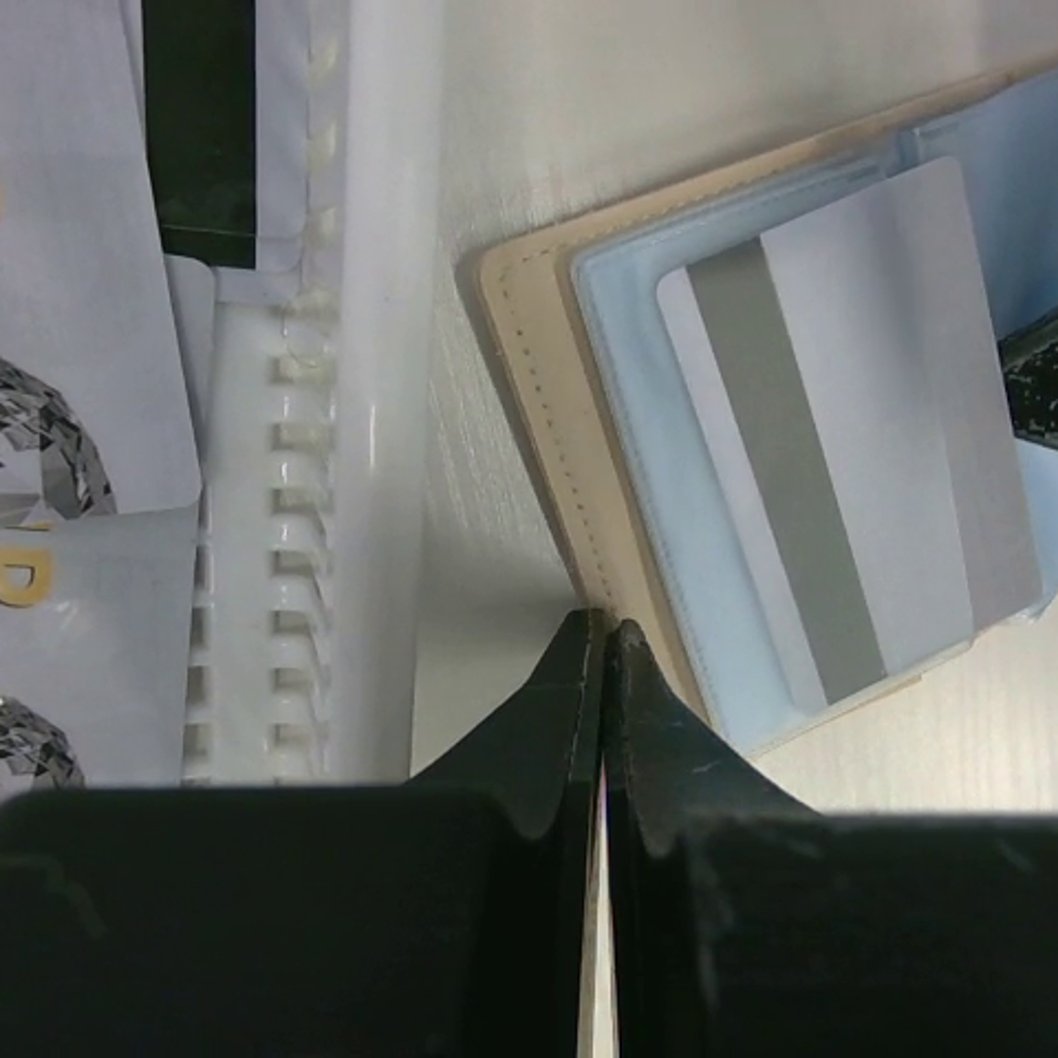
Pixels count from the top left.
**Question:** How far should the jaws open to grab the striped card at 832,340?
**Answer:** 2.1 in

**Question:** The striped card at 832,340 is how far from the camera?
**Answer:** 5.7 in

